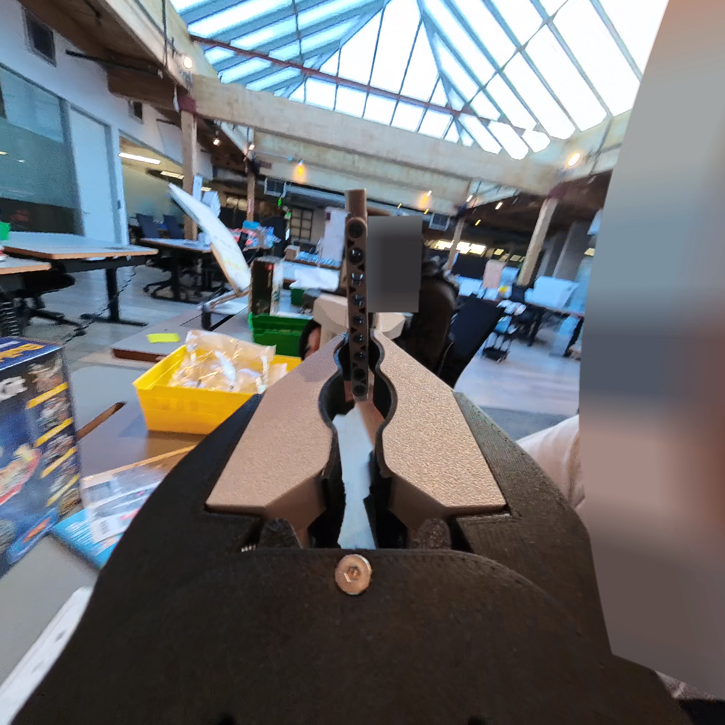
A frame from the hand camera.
- Does the spot at (91, 104) appear deeper in the image than the spot at (297, 284)? (yes/no)
- yes
- Could you work out the distance between the spot at (21, 673) and the spot at (533, 16)? Roughly is fine.
- 7.0 m
- how far is it the spot at (461, 514) to the spot at (91, 104)
Roughly is fine.
- 7.6 m
- closer to camera: the spot at (115, 28) or the spot at (34, 351)?
- the spot at (34, 351)
- Nearer to camera: the spot at (461, 514), or the spot at (21, 673)?
- the spot at (461, 514)
- i need the depth for the spot at (533, 16)
Roughly is fine.
- 4.2 m
